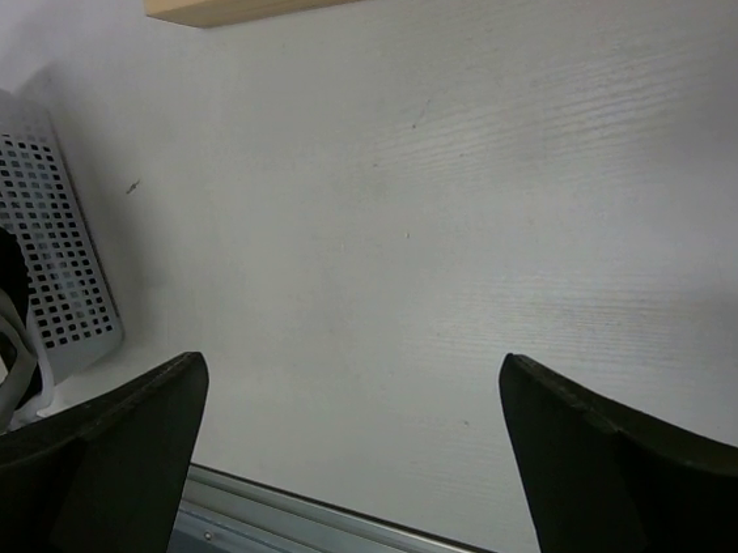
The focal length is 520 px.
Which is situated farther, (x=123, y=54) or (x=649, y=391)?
(x=123, y=54)

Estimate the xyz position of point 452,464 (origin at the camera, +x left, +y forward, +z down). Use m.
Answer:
(-0.058, 0.357, 0.131)

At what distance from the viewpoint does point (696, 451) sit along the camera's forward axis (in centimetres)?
7.3

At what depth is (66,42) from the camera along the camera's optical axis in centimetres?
50.9

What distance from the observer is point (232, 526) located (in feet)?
1.687

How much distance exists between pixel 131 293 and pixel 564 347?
1.406ft

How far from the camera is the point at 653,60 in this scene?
252 mm

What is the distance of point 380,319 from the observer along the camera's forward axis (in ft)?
1.200

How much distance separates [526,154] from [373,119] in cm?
10.3

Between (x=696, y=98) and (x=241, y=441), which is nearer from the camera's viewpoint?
(x=696, y=98)

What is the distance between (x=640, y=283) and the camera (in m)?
0.273

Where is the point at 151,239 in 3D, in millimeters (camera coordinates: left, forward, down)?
(211, 493, -36)

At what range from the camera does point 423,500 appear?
37.6 centimetres

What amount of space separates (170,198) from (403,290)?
0.248 meters

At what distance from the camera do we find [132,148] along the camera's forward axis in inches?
18.95

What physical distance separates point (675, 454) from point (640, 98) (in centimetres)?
23.7

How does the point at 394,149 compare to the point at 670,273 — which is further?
the point at 394,149
